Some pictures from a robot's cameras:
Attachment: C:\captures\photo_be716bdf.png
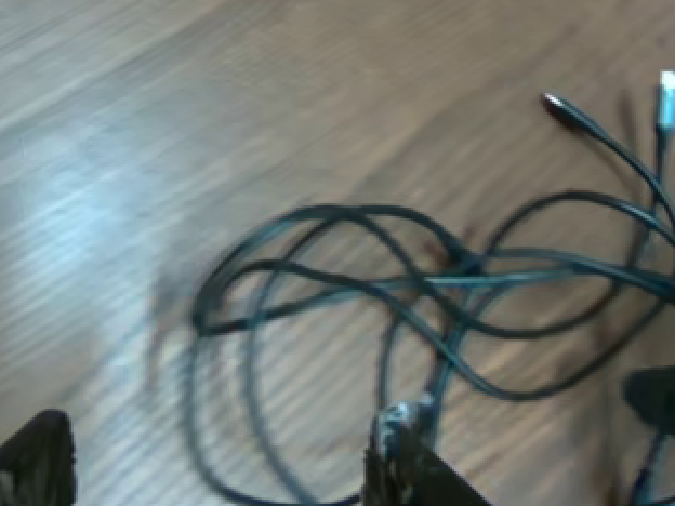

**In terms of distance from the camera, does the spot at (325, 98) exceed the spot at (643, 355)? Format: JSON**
{"answer": false}

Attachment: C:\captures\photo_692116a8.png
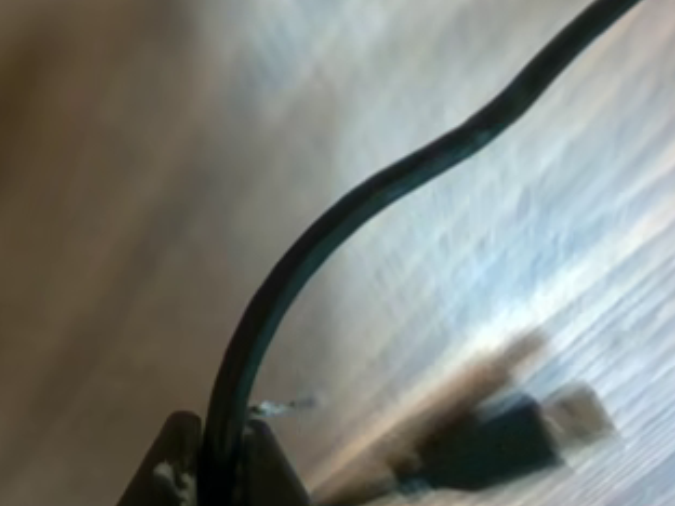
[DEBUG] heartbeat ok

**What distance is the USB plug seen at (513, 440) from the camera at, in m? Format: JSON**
{"answer_m": 0.178}

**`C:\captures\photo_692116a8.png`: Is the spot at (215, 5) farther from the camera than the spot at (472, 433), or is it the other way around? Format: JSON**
{"answer": "spot at (472, 433)"}

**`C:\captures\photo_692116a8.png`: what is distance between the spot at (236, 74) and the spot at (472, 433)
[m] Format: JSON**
{"answer_m": 0.102}

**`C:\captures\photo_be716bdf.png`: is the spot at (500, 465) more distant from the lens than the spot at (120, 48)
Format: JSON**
{"answer": true}

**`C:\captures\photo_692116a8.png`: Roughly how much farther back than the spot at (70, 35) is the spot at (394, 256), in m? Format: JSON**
{"answer_m": 0.036}

